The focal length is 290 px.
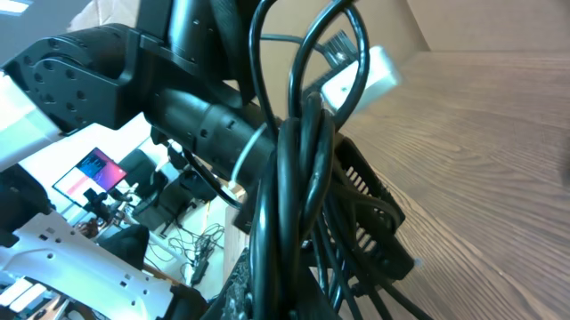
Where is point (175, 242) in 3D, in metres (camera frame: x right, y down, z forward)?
(-1.232, 0.960, 3.299)

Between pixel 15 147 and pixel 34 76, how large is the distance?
8.0 cm

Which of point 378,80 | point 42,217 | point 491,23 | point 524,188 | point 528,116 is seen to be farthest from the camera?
point 491,23

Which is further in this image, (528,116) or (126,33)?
(528,116)

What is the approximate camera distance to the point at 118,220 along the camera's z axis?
217.3 cm

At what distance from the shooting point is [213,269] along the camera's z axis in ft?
7.873

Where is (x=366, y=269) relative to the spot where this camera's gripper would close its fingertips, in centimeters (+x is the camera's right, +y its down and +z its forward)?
(4.5, 2.4, 5.8)

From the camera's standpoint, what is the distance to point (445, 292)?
0.340 metres

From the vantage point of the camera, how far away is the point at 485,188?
0.408 meters

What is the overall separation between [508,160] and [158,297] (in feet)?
1.723

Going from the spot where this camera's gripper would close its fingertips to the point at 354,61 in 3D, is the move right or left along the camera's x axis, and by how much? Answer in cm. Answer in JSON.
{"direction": "right", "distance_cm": 4.1}

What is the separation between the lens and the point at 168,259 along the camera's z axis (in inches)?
116.39

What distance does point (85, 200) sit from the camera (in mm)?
2297

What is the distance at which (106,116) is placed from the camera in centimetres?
18.8

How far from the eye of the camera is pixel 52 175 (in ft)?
8.037

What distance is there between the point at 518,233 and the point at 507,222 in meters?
0.020

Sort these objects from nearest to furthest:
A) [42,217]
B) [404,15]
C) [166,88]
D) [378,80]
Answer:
1. [378,80]
2. [166,88]
3. [42,217]
4. [404,15]

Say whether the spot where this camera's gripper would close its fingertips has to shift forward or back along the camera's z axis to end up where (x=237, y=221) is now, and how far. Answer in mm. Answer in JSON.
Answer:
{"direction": "forward", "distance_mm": 79}

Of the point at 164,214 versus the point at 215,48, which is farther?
the point at 164,214

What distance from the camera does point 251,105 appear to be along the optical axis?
20.0 cm

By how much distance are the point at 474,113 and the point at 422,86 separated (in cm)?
21.8

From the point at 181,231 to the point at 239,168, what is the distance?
354.0cm

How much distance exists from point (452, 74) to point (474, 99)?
0.492ft

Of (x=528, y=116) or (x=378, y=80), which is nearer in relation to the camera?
(x=378, y=80)

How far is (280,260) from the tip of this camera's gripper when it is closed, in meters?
0.028

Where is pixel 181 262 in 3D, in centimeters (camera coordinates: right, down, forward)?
(-99.4, 102.3, 282.3)

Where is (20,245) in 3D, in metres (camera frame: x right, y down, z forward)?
(-0.282, 0.094, 0.308)
